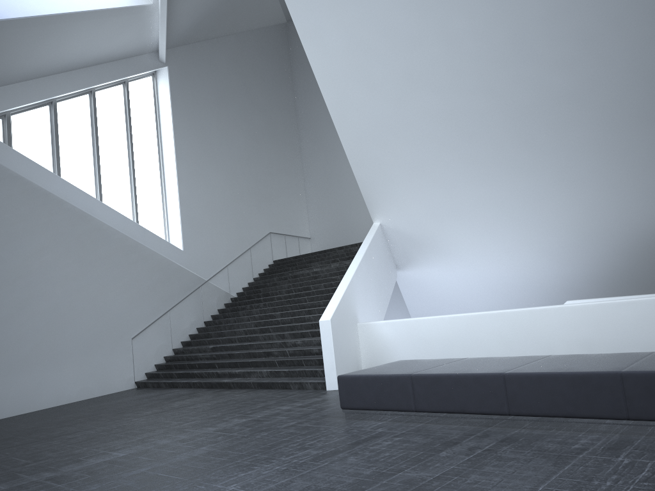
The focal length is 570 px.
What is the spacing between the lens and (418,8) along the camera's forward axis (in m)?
9.80

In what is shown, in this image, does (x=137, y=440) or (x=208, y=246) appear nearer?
(x=137, y=440)

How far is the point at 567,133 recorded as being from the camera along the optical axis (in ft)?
34.0

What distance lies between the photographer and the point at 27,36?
11708mm

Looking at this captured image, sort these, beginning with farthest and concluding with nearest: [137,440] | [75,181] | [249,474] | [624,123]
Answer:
[75,181] → [624,123] → [137,440] → [249,474]

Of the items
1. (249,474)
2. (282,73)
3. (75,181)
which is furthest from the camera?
(282,73)

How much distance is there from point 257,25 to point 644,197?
56.6 ft

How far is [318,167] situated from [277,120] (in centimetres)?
268

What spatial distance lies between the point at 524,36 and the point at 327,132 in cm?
1555

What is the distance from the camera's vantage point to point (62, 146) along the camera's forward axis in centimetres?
1447

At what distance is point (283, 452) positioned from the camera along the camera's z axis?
593 centimetres

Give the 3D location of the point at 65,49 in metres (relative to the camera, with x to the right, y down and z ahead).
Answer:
(-6.12, -4.58, 13.26)

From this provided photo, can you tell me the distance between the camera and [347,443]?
6037 mm

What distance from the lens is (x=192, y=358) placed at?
48.9 ft

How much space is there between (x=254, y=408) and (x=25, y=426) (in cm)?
425

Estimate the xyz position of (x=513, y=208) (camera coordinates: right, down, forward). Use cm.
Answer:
(418, -84, 1270)

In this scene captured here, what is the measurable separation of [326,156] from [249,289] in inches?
305

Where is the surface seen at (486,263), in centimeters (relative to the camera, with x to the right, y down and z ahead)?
(420, 46, 1497)

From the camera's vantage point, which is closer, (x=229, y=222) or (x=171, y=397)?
(x=171, y=397)

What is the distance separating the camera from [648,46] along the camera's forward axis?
8372 millimetres

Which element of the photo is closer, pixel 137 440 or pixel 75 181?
pixel 137 440

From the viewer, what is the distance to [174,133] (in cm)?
1760

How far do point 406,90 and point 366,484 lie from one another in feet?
28.3
